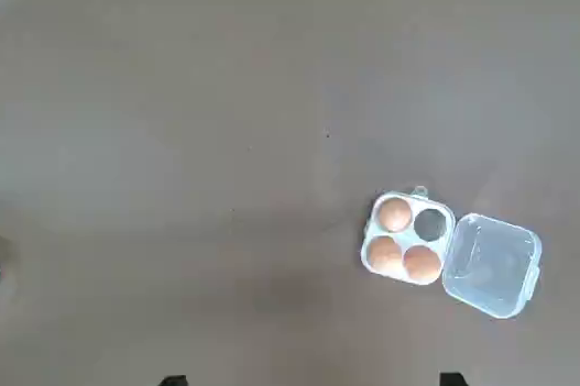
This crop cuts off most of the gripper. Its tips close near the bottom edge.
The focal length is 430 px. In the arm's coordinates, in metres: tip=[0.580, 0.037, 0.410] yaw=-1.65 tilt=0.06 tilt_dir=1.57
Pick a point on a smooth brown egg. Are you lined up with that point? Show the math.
Smooth brown egg: pixel (382, 250)
Going straight down, the gripper lands at: (356, 231)
Gap right in the picture ≈ 0.033 m
Gap up in the picture ≈ -0.017 m
Picture right, in the arm's axes = (cos(yaw), sin(yaw)) = (cos(-1.65), sin(-1.65)) = (-0.079, -0.997)
Picture up, in the arm's axes = (-sin(yaw), cos(yaw)) = (0.997, -0.079)
Move = gap right * picture right + gap up * picture up = 0.033 * (-0.079, -0.997) + (-0.017) * (0.997, -0.079) = (-0.020, -0.032) m
Goal = tip + move = (0.580, 0.037) + (-0.020, -0.032) = (0.560, 0.005) m
Distance to move = sqrt((-0.020)^2 + (-0.032)^2) = 0.038 m
Lined up (within 0.02 m)? 0.038 >= 0.02, so no
